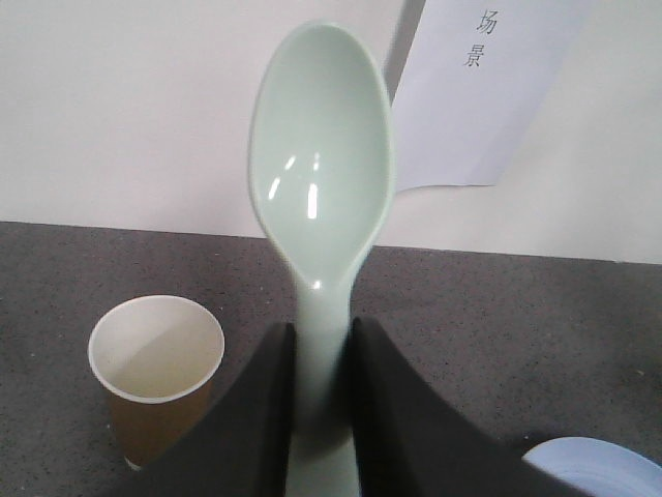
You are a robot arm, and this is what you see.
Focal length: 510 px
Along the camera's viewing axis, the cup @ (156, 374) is 39.1 cm out.
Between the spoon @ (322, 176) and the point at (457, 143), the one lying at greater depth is the point at (457, 143).
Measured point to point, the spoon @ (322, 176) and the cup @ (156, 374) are 31.6 cm apart.
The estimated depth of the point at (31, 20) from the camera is 46.2 cm.
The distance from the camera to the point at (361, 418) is 9.9 cm.
